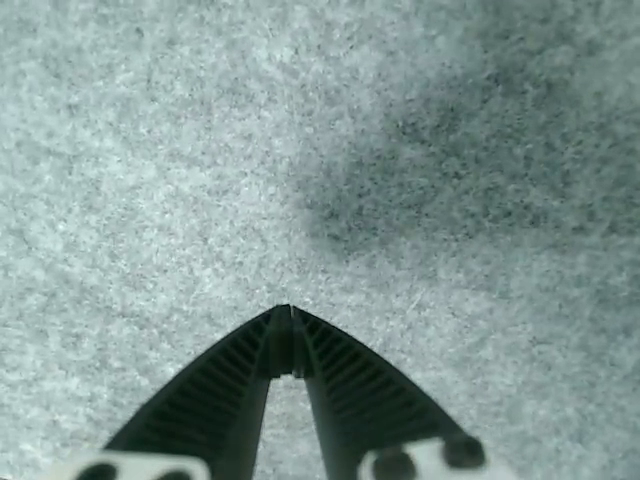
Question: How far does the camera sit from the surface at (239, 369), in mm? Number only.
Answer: 99

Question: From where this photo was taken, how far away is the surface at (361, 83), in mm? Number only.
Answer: 127

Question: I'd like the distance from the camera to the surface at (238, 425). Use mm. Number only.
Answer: 84

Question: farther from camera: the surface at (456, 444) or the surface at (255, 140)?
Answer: surface at (255, 140)

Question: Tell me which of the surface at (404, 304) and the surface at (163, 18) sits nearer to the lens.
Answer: surface at (163, 18)

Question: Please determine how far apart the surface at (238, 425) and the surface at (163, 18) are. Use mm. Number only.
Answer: 104

